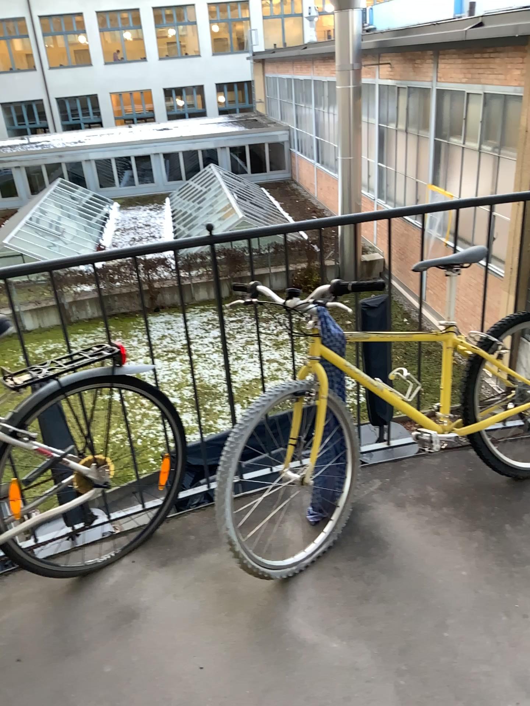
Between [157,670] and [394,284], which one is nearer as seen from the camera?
[157,670]

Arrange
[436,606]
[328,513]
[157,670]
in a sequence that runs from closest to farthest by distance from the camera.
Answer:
[157,670] < [436,606] < [328,513]

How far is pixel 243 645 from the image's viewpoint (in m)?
1.68

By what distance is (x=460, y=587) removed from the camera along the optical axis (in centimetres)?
180

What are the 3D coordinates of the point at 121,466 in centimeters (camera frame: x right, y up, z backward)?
(-49, -41, -201)

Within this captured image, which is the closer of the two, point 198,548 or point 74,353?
point 74,353

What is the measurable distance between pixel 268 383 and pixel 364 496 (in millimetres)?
616

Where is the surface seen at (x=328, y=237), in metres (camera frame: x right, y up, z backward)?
(0.22, 0.37, -2.03)

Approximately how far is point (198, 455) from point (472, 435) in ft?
3.31

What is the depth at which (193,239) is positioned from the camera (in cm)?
190

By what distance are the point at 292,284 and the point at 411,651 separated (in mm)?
1121

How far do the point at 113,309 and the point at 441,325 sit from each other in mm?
1180

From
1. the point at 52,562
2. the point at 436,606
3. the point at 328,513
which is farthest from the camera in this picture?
the point at 328,513

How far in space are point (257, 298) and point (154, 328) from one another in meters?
0.36

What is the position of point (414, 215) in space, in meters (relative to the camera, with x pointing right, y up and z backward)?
(0.54, 0.47, -2.11)

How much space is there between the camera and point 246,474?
2.18 meters

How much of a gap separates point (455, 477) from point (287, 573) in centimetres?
81

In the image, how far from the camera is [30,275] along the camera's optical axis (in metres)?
1.77

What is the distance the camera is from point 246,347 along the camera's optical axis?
2.08 meters

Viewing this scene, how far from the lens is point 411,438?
2.44 m

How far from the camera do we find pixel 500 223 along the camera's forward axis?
2131 mm

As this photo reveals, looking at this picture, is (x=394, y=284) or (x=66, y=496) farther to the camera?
(x=394, y=284)

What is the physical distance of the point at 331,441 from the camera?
2.16m
